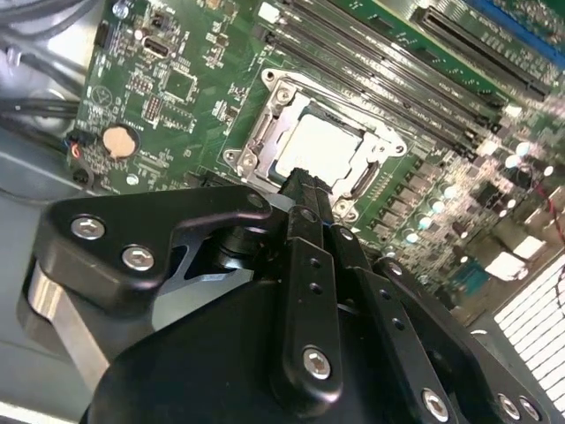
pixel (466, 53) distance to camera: 19.3 centimeters.
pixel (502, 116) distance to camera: 20.2 centimeters.
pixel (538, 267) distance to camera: 22.7 centimeters.
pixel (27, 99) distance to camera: 21.9 centimeters.
